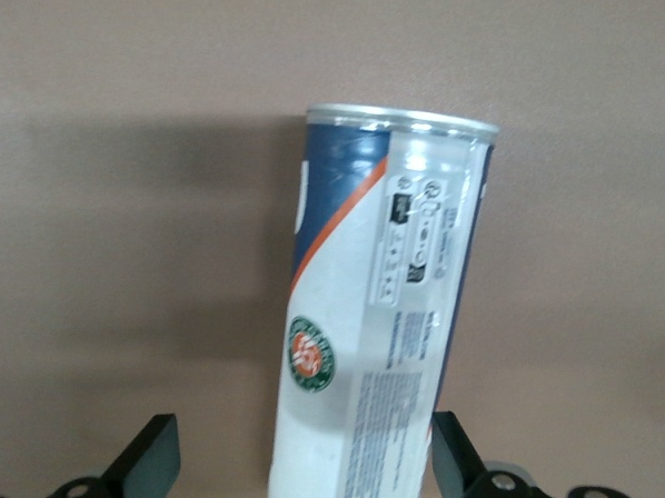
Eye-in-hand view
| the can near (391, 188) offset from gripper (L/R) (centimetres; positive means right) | 2.9 |
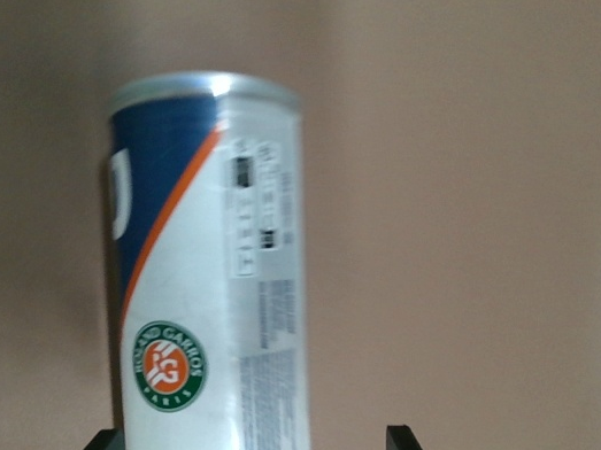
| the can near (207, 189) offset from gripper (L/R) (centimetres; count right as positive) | -1.5 |
